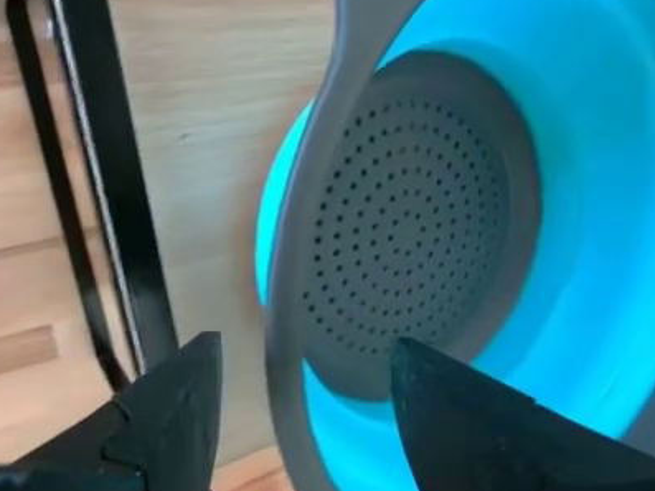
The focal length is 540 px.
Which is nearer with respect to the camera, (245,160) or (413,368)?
(413,368)

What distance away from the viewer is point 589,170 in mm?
228

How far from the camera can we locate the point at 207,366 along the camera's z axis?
88 mm

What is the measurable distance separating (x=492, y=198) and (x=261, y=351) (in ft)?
0.39

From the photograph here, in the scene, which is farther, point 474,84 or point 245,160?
point 474,84

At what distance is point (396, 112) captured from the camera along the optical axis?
207mm

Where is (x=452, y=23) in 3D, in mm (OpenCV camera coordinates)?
(40, -71, 180)

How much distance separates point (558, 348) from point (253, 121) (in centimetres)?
15.7

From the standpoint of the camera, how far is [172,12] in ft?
0.53

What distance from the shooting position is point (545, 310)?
0.797 feet

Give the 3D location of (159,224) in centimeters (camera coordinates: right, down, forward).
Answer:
(-5.5, -0.7, 17.0)

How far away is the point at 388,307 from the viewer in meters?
0.22

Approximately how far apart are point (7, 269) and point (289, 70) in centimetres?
19.9

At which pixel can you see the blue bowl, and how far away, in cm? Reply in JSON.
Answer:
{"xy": [518, 244], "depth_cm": 25.0}

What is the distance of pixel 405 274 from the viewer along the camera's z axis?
0.23m

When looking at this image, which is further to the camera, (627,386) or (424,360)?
(627,386)

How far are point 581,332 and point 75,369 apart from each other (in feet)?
0.88

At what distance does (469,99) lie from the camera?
0.722 ft
